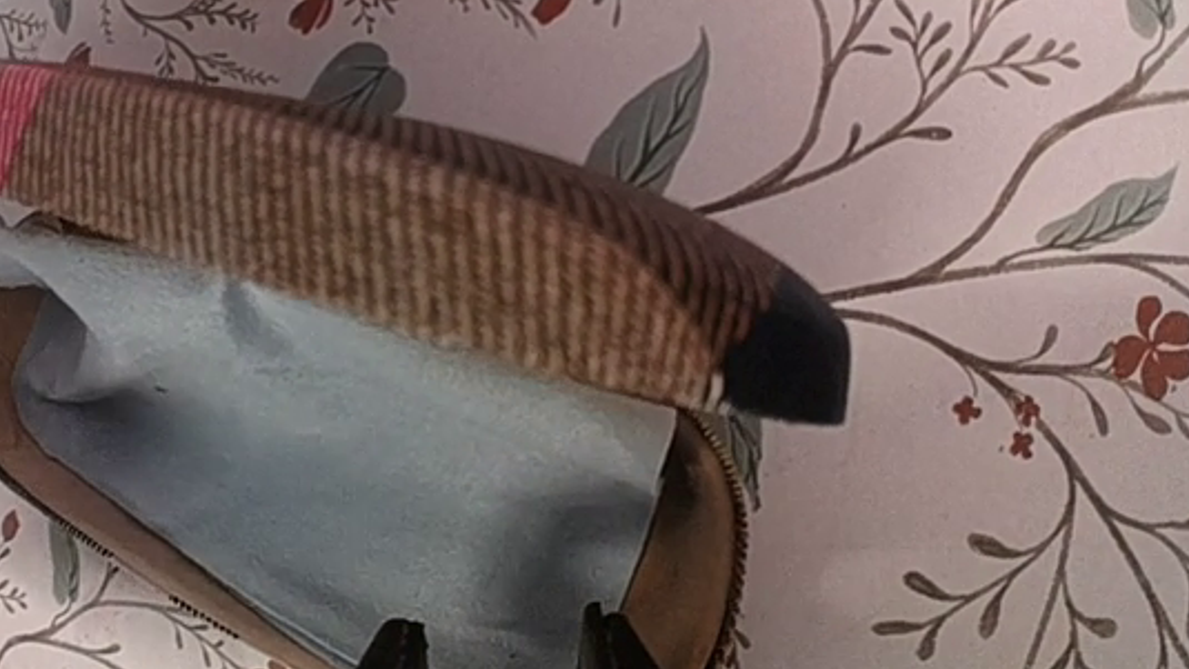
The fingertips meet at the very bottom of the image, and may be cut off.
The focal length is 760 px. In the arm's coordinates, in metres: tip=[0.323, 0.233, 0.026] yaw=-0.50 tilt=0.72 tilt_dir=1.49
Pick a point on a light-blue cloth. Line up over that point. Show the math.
Light-blue cloth: at (358, 474)
Going straight down, the gripper lands at: (532, 623)
Error right in the image: about -0.027 m
Error up in the image: about 0.023 m
Image right, in the arm's axes = (cos(yaw), sin(yaw)) = (cos(-0.50), sin(-0.50)) = (0.878, -0.479)
Image up, in the arm's axes = (-sin(yaw), cos(yaw)) = (0.479, 0.878)
Move = error right * image right + error up * image up = -0.027 * (0.878, -0.479) + 0.023 * (0.479, 0.878) = (-0.013, 0.033) m
New position = tip + move = (0.323, 0.233) + (-0.013, 0.033) = (0.310, 0.266) m
Distance to move = sqrt((-0.013)^2 + 0.033^2) = 0.035 m
Already lined up (within 0.02 m)? 0.035 >= 0.02, so no
